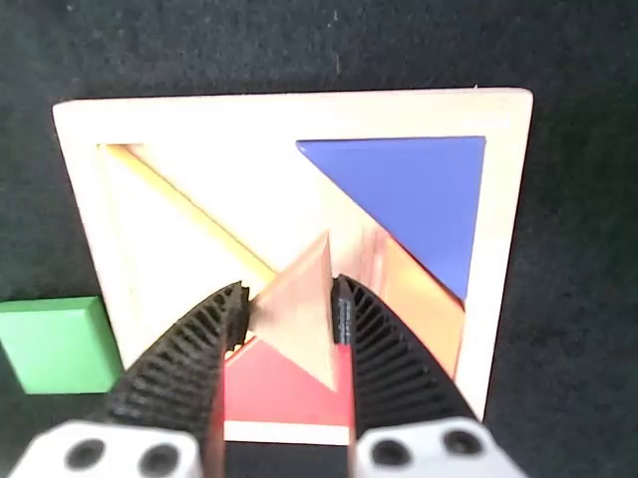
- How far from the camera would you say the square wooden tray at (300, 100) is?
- 121 millimeters
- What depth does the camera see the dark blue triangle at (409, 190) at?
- 127 millimeters
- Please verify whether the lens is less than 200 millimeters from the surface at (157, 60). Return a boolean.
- true
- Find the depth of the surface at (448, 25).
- 114 millimeters
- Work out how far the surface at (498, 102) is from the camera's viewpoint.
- 115 millimeters
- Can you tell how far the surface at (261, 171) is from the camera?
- 133 millimeters
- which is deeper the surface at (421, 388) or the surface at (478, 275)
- the surface at (478, 275)
